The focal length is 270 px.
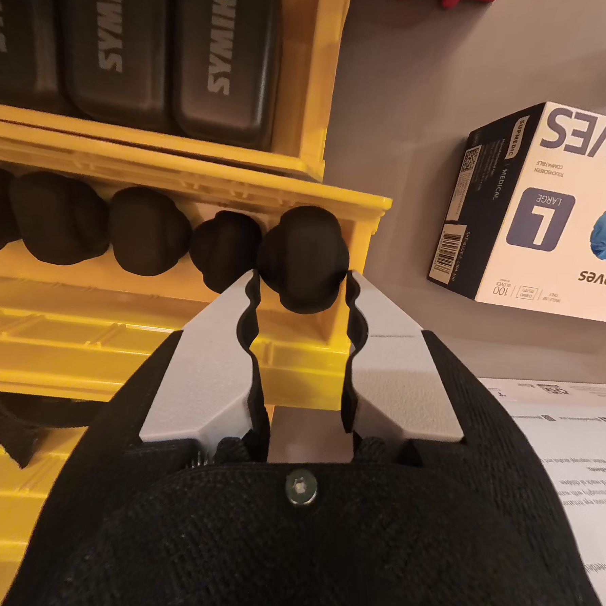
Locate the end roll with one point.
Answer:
[302, 250]

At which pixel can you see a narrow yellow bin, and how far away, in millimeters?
(295,377), 156 millimeters

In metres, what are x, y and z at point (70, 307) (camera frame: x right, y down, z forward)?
(-0.153, 0.002, 0.180)

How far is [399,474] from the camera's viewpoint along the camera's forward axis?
52mm

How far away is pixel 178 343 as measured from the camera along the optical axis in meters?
0.089

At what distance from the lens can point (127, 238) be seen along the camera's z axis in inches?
6.35

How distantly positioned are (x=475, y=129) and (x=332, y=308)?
171 mm

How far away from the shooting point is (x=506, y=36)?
0.598ft

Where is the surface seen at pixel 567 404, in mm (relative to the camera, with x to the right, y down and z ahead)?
(223, 84, 231)

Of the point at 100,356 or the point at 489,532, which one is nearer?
the point at 489,532

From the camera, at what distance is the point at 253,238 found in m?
0.174

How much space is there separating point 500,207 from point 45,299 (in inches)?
11.65

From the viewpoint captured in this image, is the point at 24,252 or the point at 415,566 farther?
the point at 24,252

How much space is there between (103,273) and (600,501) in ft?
1.114

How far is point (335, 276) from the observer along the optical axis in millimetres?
133

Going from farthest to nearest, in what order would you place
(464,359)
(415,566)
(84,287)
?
(464,359), (84,287), (415,566)

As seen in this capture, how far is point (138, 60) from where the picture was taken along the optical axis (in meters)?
0.124

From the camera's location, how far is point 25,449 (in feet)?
0.613
